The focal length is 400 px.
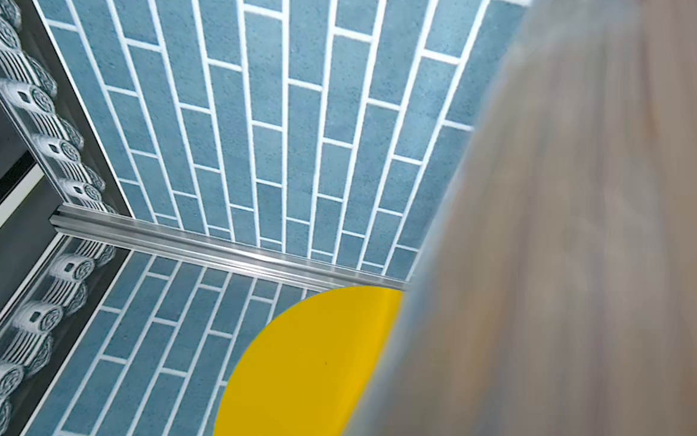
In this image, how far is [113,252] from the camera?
65.5 cm

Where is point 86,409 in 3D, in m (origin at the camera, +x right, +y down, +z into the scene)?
(-0.330, 0.227, 0.520)

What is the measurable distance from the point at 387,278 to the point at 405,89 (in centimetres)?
33.7

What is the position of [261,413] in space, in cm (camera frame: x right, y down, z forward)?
(-5.3, 11.3, 25.0)

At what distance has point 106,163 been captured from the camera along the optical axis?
57.0 cm

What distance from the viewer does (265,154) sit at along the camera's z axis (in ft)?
1.65

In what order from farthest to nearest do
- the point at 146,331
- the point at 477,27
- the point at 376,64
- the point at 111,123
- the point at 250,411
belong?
1. the point at 146,331
2. the point at 111,123
3. the point at 376,64
4. the point at 477,27
5. the point at 250,411

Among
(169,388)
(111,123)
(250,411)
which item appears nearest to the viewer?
(250,411)

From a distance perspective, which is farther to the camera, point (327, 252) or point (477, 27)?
point (327, 252)

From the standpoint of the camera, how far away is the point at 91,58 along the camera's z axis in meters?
0.44

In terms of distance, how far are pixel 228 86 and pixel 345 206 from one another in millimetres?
203

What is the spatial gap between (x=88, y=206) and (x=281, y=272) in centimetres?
31.8

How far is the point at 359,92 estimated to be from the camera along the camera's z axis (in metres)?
0.41

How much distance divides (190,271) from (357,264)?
0.875ft

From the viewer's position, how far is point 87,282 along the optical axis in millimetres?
620

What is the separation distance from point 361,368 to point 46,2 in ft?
1.42

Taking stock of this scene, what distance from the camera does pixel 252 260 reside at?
655 millimetres

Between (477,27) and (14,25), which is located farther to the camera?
(14,25)

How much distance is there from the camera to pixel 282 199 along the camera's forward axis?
564mm

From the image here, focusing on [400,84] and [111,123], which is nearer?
[400,84]

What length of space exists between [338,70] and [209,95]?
0.499 ft

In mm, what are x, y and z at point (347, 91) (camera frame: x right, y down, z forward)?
(1, -119, 414)

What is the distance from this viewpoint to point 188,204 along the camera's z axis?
60.7cm
